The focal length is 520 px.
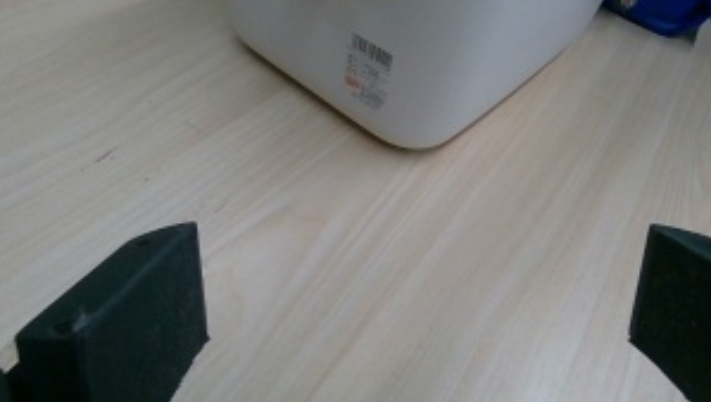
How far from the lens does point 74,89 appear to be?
0.943ft

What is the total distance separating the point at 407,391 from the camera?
0.20m

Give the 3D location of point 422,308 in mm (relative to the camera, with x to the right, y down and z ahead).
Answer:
(30, 48, 230)

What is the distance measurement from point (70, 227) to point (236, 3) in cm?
15.5

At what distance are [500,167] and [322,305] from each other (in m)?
0.14

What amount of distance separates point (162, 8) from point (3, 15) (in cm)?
9.2

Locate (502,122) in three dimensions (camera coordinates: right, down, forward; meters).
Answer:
(0.094, -0.050, 0.327)

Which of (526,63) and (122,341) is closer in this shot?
(122,341)

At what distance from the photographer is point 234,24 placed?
31.4 centimetres

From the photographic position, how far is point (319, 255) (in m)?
0.24

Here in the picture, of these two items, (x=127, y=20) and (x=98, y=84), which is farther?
(x=127, y=20)

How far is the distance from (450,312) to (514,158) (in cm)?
12.0

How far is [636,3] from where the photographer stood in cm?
43.6

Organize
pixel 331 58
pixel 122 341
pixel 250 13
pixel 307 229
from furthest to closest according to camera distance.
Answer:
pixel 250 13
pixel 331 58
pixel 307 229
pixel 122 341

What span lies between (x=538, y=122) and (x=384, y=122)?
0.385 feet

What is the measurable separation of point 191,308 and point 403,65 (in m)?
0.19

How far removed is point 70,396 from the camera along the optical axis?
6.3 centimetres

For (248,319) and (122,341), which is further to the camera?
(248,319)

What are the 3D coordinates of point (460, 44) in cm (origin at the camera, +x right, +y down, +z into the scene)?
(4.9, -7.4, 24.2)

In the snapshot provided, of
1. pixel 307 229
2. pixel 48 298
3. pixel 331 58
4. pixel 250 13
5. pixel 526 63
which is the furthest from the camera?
pixel 526 63

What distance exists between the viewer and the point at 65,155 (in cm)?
25.6

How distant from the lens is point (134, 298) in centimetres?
7.4

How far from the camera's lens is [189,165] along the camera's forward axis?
0.867 feet
